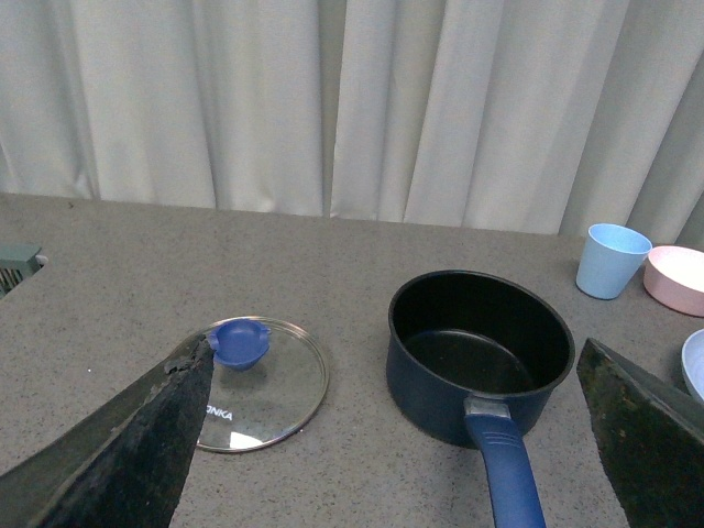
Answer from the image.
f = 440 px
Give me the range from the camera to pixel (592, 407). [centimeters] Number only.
9.3

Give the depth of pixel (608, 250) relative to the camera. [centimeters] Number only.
55.3

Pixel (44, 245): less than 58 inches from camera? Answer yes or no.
yes

